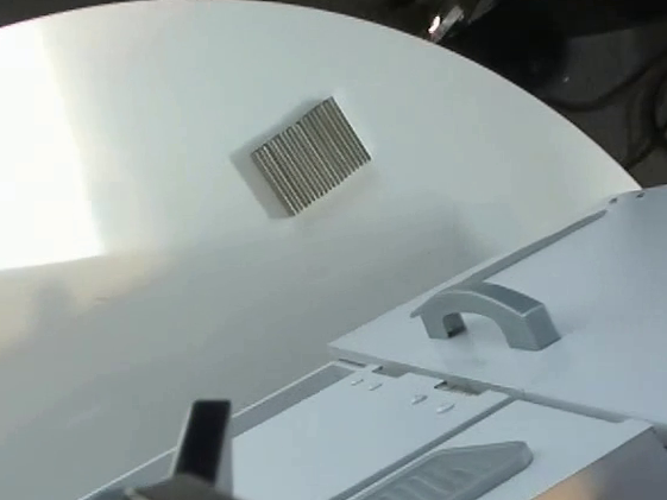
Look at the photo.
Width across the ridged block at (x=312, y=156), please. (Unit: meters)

Something like 0.083 m.

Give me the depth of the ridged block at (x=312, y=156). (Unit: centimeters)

Its depth is about 68.2 cm.

